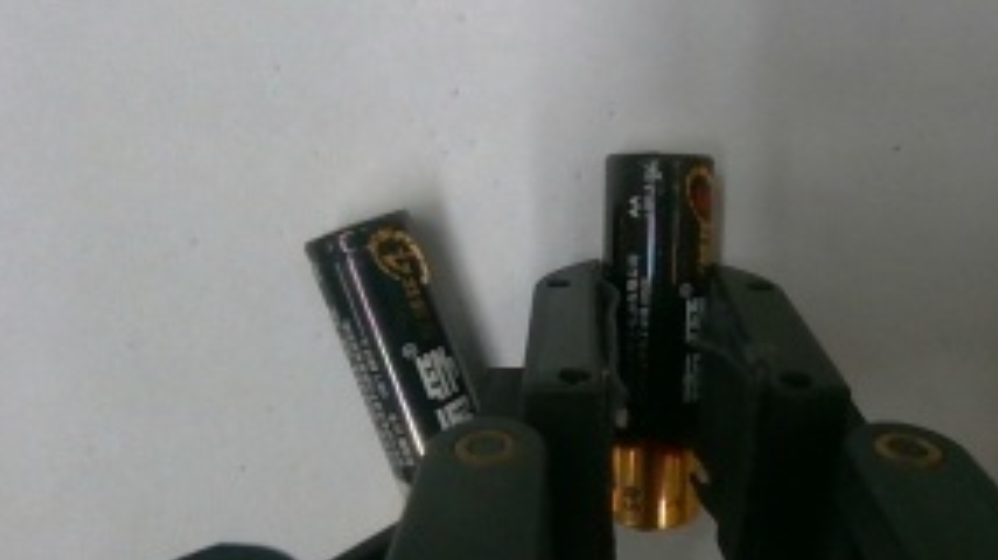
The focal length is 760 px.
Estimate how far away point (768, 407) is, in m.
0.07
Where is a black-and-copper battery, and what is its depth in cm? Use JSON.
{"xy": [369, 260], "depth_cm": 9.8}
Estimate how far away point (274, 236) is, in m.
0.11
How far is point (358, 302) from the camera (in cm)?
9.8
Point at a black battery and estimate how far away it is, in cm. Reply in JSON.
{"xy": [656, 183], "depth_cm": 8.7}
